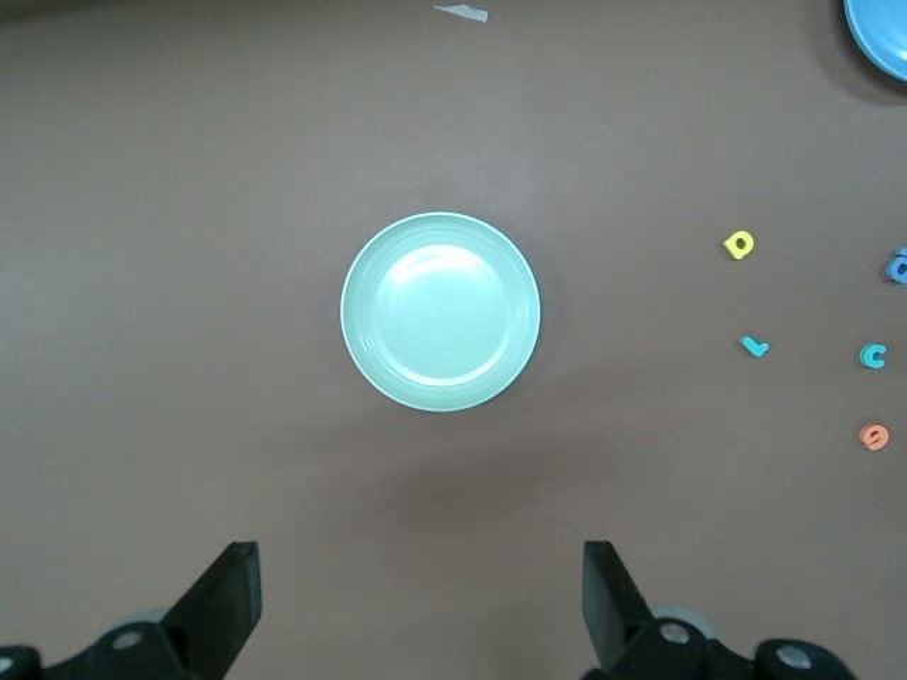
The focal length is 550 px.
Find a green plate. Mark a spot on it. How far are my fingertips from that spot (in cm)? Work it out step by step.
Where the fingertips would meet: at (423, 553), depth ≈ 16.4 cm
Green plate: at (440, 303), depth ≈ 55.7 cm
Ahead = object depth − fingertip depth = 55.7 − 16.4 = 39.3 cm
Right of the fingertips ≈ -0.8 cm
Down from the fingertips ≈ -10.5 cm
Distance = √(ahead² + right² + down²) = √(39.3² + (-0.8)² + (-10.5)²) = 40.7 cm
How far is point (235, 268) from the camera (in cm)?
56.5
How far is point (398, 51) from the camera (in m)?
0.54
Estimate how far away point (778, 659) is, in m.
0.10
